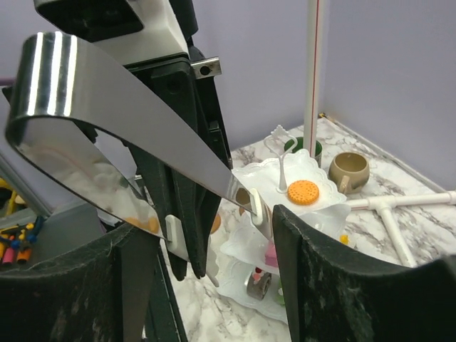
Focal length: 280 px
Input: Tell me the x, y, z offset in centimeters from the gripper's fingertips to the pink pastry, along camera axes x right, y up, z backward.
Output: (7.4, -12.4, -33.4)
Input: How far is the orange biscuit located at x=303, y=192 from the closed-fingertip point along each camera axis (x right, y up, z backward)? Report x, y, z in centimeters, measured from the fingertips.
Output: (12.0, -1.0, -29.0)
